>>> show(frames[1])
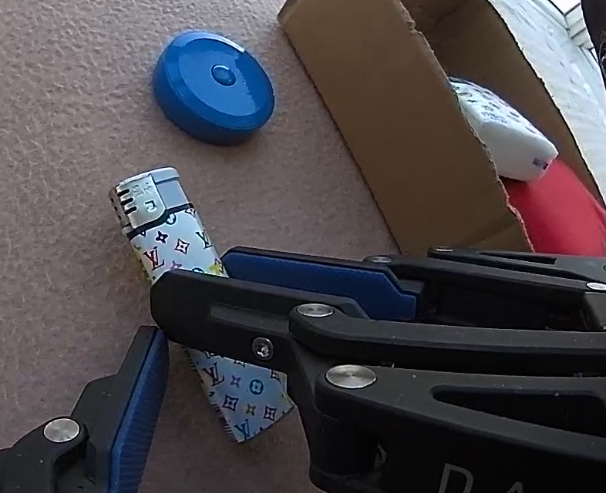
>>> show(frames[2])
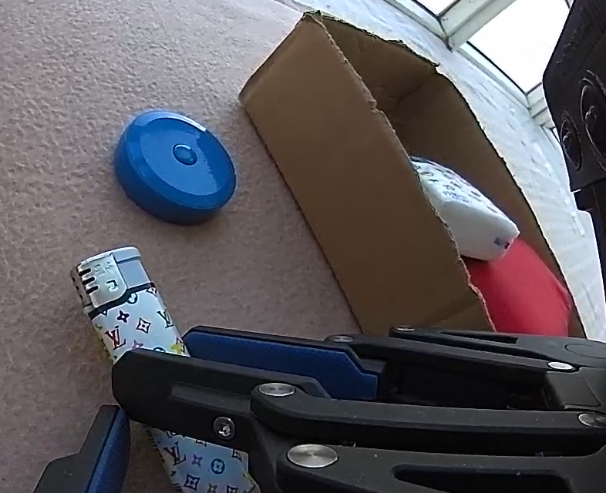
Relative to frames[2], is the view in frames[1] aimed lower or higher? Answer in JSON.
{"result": "lower"}

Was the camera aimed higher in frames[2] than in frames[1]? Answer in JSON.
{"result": "yes"}

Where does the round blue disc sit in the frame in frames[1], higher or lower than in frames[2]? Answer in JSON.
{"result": "higher"}

